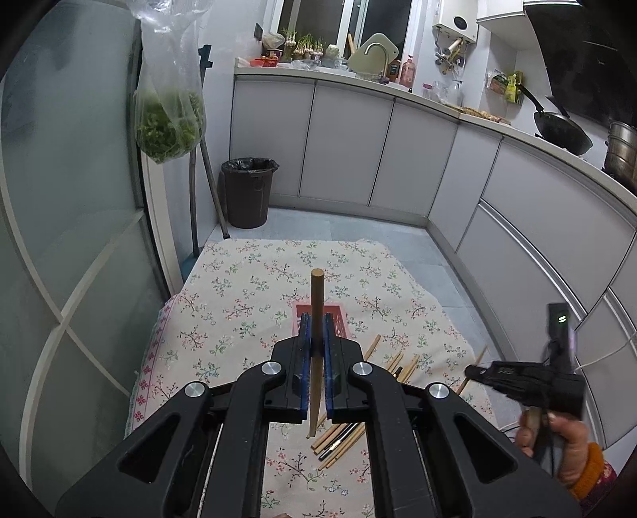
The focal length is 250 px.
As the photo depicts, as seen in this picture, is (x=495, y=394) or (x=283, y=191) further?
(x=283, y=191)

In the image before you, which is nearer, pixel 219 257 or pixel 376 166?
pixel 219 257

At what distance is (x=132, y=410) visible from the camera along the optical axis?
24.4cm

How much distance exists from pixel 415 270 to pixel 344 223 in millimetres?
484

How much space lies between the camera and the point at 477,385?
0.369 m

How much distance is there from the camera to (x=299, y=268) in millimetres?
577

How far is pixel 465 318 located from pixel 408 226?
75.8 cm

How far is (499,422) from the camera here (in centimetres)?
51.6

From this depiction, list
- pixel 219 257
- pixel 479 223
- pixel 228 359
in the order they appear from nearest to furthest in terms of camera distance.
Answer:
pixel 228 359 → pixel 219 257 → pixel 479 223

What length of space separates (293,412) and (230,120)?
4.364 feet

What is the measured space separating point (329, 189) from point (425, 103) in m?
0.742

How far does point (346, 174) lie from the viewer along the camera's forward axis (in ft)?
4.211

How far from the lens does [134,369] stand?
338mm

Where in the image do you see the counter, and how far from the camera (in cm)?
(424,101), 100.6 cm

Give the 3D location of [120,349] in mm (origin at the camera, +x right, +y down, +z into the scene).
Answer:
(-357, 159, 311)

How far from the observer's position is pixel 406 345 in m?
0.447

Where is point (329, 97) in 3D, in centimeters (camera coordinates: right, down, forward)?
(5.5, -80.4, 102.2)

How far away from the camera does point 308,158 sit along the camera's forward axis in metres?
1.223
